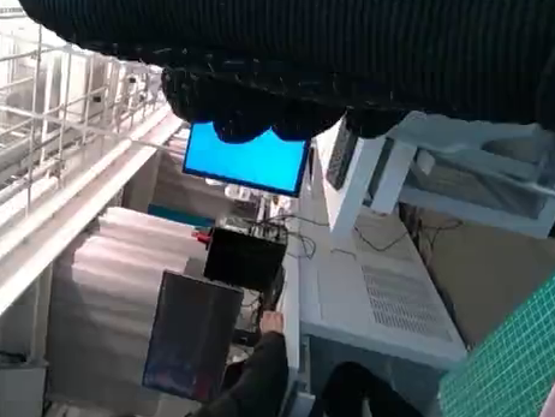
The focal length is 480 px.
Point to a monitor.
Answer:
(246, 158)

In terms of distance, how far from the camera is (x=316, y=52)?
70 millimetres

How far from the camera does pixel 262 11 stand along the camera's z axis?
0.227 ft

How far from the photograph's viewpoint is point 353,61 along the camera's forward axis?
7.0cm

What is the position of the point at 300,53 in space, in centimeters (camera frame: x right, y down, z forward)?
(0.3, -2.3, 7.1)

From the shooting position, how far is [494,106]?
6.7cm

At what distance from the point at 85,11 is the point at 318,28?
0.04 metres

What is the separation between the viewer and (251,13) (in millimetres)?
70

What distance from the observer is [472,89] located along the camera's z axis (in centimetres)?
6.6

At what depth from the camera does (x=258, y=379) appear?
4.236 ft

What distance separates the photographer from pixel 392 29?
6.6 centimetres

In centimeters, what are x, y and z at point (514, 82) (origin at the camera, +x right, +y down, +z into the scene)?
(3.0, -1.6, 6.4)
